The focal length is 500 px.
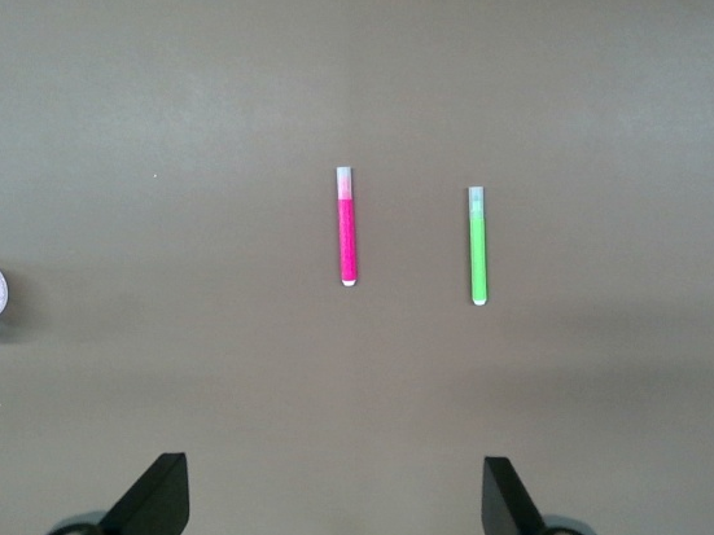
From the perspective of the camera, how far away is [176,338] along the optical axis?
61.4 cm

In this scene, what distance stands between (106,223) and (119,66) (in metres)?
0.177

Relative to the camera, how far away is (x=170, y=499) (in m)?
0.136

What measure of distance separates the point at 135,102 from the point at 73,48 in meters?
0.089

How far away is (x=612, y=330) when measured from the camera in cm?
56.6

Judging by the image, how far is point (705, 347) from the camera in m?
0.559

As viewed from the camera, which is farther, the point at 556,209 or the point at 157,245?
the point at 157,245

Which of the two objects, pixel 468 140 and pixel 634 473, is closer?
pixel 468 140

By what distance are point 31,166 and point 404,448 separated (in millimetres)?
557

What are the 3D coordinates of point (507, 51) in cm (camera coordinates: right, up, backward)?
(16.0, 23.0, -53.5)

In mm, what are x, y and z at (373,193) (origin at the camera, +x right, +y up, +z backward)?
(19, 83, -569)

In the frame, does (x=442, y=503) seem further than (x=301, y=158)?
Yes

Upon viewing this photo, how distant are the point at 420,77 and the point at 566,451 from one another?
18.54 inches

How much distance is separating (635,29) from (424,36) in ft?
0.722

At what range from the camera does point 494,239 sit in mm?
564

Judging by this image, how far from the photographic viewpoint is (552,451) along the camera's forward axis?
0.593 meters

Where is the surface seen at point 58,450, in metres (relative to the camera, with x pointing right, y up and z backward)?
(-0.387, -0.238, -0.650)

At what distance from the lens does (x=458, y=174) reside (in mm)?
557

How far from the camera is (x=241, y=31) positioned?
21.91 inches

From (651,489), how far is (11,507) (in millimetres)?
829

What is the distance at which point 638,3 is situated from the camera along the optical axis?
0.516 m
